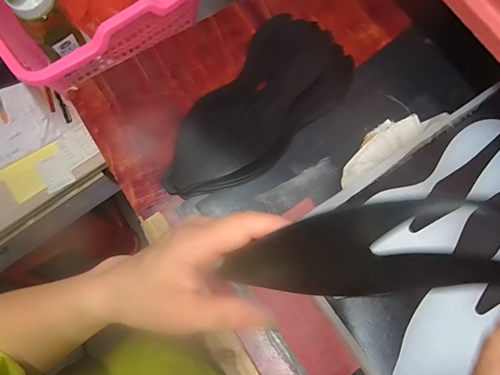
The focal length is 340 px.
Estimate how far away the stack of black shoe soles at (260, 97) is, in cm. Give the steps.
Edges: (170, 193), (331, 33)
Real span ≈ 31.8 cm
Span in the image = √((331 - 170)² + (193 - 33)²) = 227 px
Depth = focal length · real span / span in the image = 340 · 31.8 / 227 = 47.6 cm
